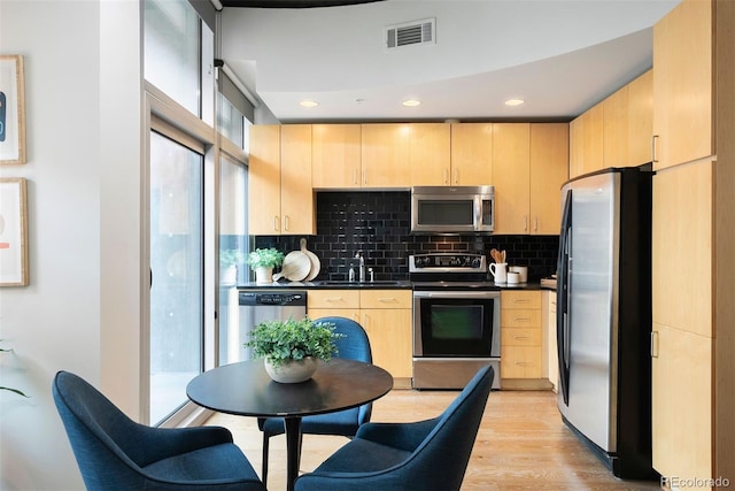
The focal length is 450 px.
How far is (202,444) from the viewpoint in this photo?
176 cm

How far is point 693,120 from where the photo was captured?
2.00m

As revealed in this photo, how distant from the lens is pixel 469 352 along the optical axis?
12.8ft

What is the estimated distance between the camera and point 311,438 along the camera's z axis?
2.98 meters

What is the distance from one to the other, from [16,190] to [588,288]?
2885 millimetres

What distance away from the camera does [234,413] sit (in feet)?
4.70

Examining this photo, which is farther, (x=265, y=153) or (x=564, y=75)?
(x=265, y=153)

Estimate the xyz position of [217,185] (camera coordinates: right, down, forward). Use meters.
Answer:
(-1.13, -0.45, 3.43)

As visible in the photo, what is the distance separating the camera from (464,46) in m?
3.15

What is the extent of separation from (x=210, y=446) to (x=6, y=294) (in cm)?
110

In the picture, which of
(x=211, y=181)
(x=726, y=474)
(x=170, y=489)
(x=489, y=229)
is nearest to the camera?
(x=170, y=489)

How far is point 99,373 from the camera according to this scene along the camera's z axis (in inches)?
77.7

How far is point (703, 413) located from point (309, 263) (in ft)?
10.6

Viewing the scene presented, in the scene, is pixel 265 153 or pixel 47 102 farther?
pixel 265 153

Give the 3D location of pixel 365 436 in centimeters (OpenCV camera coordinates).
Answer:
(-1, 77, 184)

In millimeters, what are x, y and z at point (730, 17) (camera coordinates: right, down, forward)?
(1497, -936, 1873)

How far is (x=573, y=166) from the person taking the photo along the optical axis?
13.3ft

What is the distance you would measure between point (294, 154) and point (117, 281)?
237 centimetres

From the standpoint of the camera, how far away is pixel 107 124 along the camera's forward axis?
2.12 metres

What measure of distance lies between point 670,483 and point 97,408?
2540 millimetres

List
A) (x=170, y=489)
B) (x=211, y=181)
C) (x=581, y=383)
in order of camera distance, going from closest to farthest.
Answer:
(x=170, y=489) < (x=581, y=383) < (x=211, y=181)

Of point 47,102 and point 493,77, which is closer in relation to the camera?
point 47,102

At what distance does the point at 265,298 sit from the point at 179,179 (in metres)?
1.32
